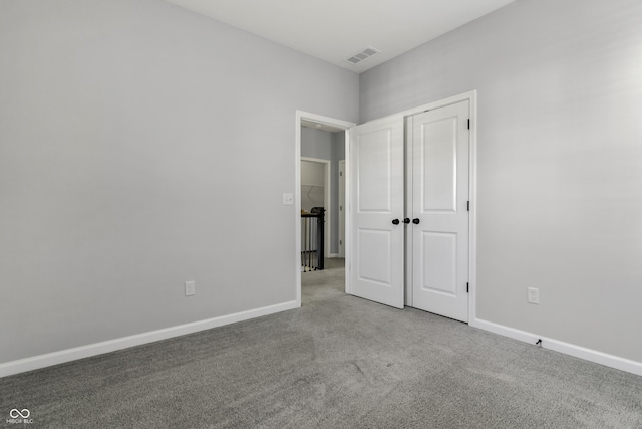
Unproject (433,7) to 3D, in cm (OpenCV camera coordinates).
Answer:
(94, -172, 263)

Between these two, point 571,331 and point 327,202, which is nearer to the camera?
point 571,331

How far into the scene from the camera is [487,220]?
2.74 metres

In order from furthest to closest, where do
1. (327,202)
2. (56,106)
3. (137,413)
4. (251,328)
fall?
(327,202), (251,328), (56,106), (137,413)

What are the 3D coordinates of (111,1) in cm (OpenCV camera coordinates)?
(-155, -158, 235)

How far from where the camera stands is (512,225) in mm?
2590

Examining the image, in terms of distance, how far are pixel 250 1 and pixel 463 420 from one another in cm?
320

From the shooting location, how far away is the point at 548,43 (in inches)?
94.2

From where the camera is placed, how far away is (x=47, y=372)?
2.04 metres

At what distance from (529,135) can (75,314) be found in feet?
11.9

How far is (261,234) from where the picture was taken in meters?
3.15

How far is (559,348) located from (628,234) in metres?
0.93

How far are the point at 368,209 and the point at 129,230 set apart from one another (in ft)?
7.92

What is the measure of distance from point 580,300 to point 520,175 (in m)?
1.00

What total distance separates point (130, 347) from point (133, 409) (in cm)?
90

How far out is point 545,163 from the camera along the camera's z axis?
7.91ft

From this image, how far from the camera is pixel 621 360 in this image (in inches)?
81.6

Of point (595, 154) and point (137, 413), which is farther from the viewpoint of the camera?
point (595, 154)

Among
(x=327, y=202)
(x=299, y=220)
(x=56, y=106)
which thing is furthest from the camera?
(x=327, y=202)

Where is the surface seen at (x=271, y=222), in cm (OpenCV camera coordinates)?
(-51, 8, 322)

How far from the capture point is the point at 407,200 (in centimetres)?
336

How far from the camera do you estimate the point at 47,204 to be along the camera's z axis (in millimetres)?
2131

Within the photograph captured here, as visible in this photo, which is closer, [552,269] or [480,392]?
[480,392]
